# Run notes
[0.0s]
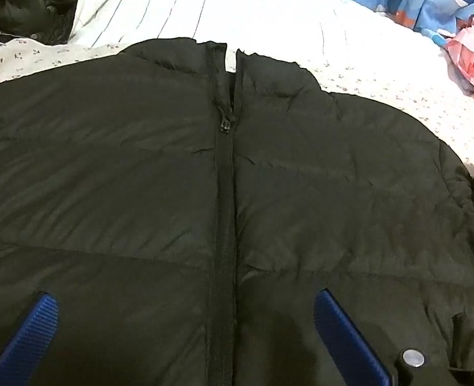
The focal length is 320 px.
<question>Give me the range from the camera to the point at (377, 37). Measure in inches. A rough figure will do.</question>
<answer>Approx. 23 inches</answer>
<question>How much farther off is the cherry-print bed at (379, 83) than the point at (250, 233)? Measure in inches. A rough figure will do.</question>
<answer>Approx. 13 inches</answer>
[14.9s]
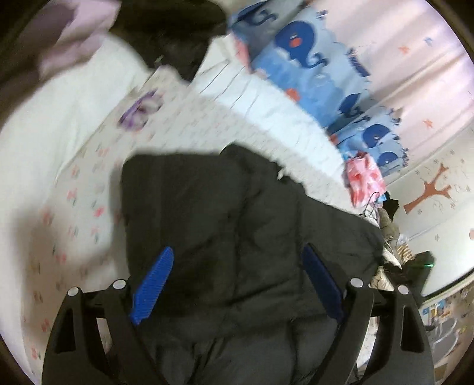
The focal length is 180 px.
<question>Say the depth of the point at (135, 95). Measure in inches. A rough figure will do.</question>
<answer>Approx. 11 inches</answer>
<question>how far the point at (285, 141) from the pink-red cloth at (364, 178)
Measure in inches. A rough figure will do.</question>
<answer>Approx. 22 inches</answer>
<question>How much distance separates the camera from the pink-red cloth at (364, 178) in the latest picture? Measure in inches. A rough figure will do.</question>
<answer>Approx. 32 inches</answer>
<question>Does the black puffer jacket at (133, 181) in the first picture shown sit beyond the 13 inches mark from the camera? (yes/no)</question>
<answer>No</answer>
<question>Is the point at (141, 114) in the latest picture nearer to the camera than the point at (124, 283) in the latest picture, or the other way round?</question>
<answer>The point at (124, 283) in the latest picture</answer>
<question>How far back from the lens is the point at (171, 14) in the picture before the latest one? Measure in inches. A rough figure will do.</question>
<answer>Approx. 20 inches</answer>
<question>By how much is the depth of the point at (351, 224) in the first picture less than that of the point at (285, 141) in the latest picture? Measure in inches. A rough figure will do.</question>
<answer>17 inches</answer>
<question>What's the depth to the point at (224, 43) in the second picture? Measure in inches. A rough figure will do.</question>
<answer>Approx. 20 inches</answer>
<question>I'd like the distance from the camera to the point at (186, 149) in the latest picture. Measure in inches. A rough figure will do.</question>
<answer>Approx. 13 inches</answer>
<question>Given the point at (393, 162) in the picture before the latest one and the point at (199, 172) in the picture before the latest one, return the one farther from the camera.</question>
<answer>The point at (393, 162) in the picture before the latest one</answer>
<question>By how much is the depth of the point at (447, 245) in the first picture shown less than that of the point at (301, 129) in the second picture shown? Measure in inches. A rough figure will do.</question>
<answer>20 inches</answer>
